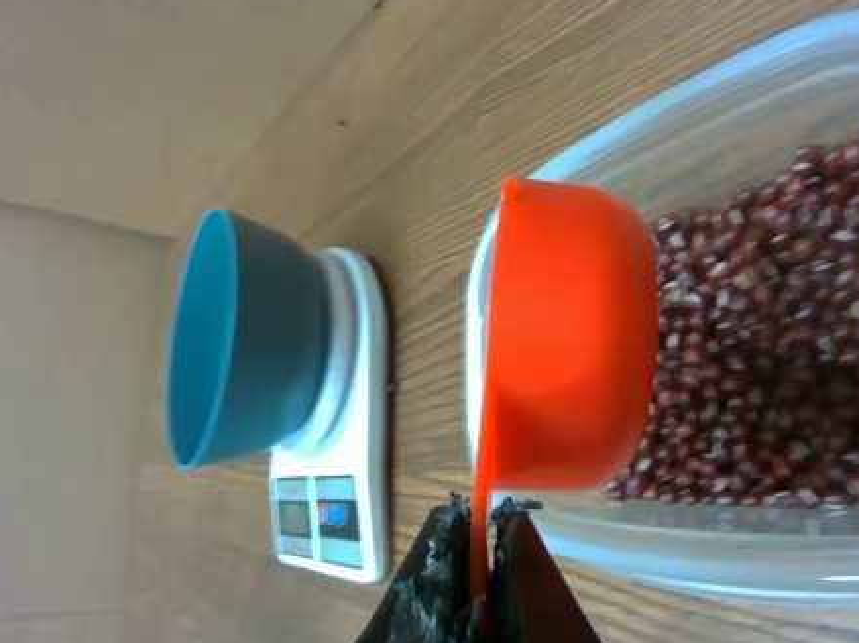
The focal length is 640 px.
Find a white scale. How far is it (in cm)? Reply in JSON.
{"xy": [329, 461], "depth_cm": 41.4}
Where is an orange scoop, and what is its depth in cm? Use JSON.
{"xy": [572, 299], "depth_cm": 10.2}
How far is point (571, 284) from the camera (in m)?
0.102
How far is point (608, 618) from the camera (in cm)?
24.6
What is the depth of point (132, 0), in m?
0.522
